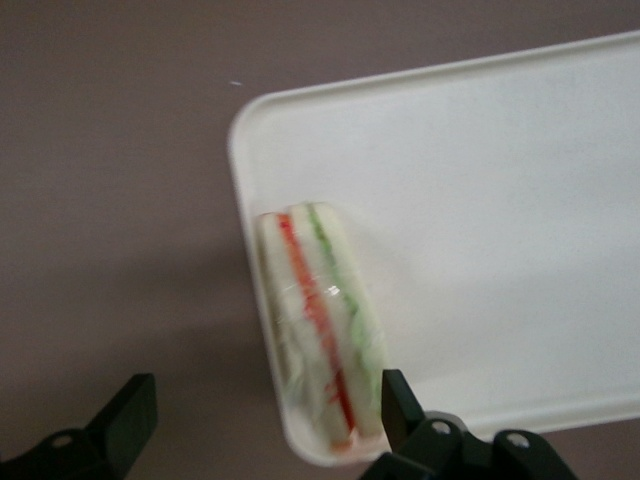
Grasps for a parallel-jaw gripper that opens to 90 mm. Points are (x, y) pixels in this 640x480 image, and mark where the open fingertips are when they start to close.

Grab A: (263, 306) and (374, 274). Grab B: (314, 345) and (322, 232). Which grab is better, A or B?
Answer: A

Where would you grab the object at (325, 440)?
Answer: [[268, 336], [387, 308]]

